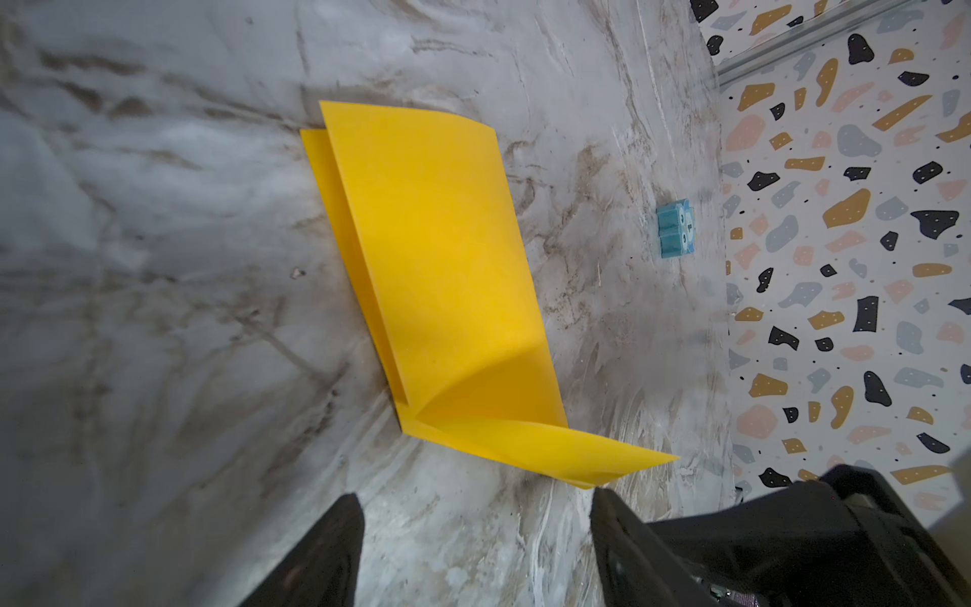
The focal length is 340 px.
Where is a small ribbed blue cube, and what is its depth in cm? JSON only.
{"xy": [675, 216], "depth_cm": 33.7}
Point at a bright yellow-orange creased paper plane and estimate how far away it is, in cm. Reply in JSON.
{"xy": [409, 173], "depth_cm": 12.7}
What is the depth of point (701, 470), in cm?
43.5
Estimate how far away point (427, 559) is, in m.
0.136
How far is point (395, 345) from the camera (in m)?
0.122
